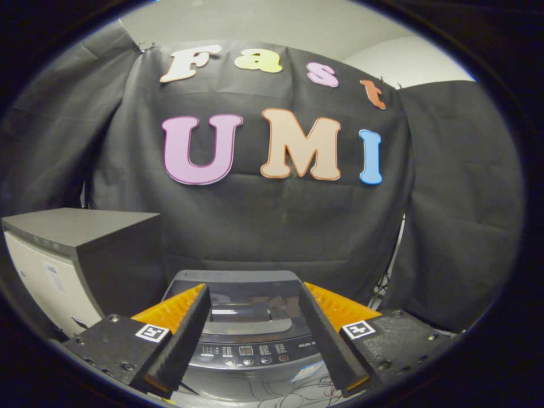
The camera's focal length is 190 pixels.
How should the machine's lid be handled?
Lift it gently by its edge and don't let it slam shut.
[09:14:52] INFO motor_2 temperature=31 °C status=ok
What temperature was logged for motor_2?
The logged temperature was 31 °C.
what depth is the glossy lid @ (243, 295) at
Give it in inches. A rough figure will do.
It's roughly 17 inches from the lens.
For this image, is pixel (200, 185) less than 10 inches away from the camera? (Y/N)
N
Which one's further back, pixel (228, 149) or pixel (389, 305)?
I think pixel (389, 305).
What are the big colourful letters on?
The black backdrop.
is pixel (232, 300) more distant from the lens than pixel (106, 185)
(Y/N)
N
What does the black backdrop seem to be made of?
It seems to be made of fabric.
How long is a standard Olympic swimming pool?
50 metres.
